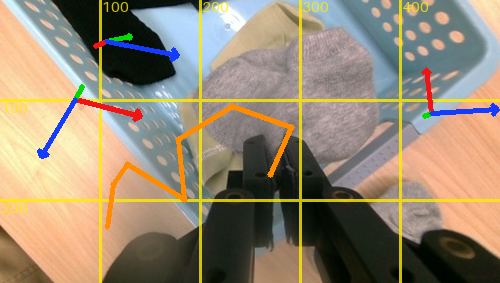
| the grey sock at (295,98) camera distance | 0.111 m |
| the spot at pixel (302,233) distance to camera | 0.079 m |
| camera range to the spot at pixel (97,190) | 0.255 m |
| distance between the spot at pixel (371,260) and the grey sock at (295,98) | 0.076 m |
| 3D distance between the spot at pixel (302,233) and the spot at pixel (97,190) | 0.244 m |
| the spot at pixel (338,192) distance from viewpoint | 0.072 m |
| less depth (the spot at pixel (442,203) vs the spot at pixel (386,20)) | the spot at pixel (386,20) |
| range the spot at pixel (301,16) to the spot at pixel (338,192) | 0.187 m |
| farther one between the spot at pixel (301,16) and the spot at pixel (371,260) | the spot at pixel (301,16) |
